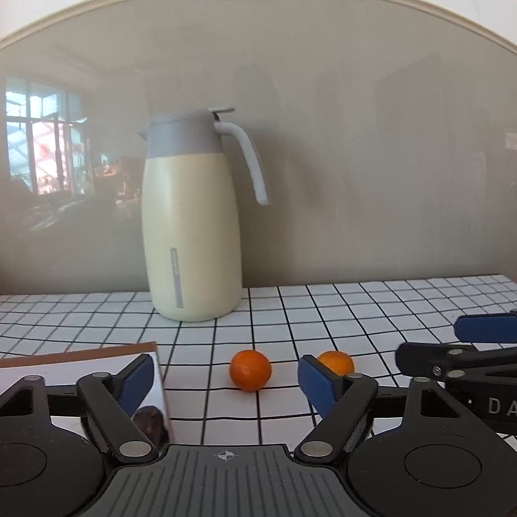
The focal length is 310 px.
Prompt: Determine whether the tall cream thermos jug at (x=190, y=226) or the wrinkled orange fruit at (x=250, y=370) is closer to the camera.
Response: The wrinkled orange fruit is nearer.

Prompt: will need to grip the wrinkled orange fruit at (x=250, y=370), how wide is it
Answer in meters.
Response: Looks like 0.039 meters.

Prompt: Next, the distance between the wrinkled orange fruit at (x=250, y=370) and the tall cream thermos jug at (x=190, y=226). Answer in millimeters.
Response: They're about 188 millimeters apart.

